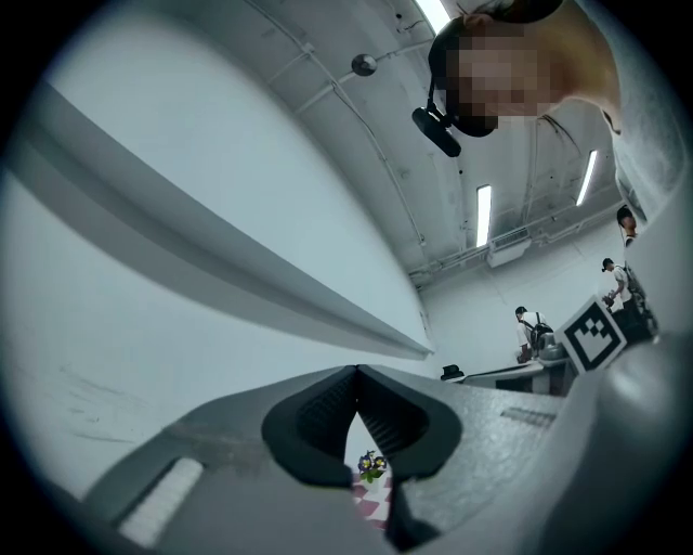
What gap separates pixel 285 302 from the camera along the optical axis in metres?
0.599

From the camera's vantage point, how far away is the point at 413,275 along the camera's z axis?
3262 millimetres

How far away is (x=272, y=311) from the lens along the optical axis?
534 millimetres

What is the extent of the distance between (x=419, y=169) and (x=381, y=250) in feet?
4.026

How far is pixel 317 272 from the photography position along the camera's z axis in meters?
0.577

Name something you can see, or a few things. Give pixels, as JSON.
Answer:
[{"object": "checked cloth", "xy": [374, 502]}]

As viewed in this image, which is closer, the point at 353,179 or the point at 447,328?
the point at 353,179

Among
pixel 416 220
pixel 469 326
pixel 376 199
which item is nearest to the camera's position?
pixel 376 199

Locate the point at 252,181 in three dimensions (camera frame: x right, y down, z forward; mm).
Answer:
(-313, -323, 440)

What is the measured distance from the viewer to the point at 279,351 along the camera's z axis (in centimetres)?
49.8

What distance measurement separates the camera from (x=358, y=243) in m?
1.144

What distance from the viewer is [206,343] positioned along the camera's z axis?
1.039ft

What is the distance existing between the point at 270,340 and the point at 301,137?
1.420m

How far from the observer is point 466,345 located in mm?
2649

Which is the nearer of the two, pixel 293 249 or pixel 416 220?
pixel 293 249

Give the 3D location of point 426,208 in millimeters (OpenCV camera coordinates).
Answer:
(1162, -1084, 2218)

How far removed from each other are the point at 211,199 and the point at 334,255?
51.9cm

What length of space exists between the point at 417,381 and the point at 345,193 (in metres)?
1.585
